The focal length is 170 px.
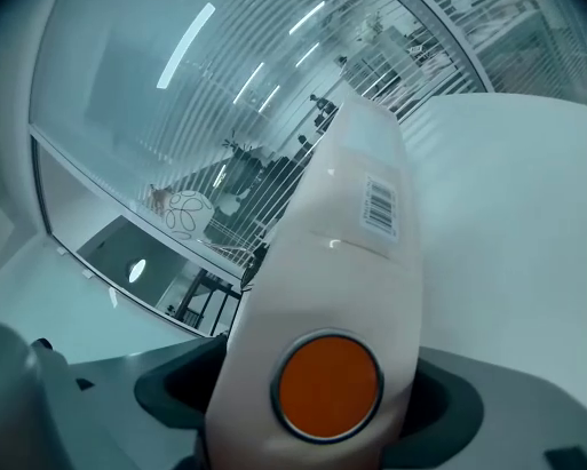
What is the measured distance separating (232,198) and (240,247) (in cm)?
19.0

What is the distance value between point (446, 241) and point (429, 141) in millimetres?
216

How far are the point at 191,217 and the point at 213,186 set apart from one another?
0.171 meters

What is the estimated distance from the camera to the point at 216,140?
0.440 m

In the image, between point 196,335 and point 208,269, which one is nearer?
point 208,269

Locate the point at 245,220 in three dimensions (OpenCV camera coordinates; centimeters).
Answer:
(-16.1, -5.1, 57.1)

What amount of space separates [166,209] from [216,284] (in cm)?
174.8

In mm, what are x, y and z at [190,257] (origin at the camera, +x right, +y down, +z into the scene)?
(-419, 86, 638)

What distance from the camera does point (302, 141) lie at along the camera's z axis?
42.5cm

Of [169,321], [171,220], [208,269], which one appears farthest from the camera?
[169,321]

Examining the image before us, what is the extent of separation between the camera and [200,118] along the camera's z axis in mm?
407

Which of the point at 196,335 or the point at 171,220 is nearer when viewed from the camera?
the point at 171,220

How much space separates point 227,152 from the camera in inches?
18.06

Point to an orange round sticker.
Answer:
(327, 384)

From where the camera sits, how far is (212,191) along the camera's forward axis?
1.722 feet

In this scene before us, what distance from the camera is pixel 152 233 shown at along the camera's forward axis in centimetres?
58.7

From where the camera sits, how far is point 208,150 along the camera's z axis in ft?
1.502

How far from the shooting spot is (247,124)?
414 millimetres
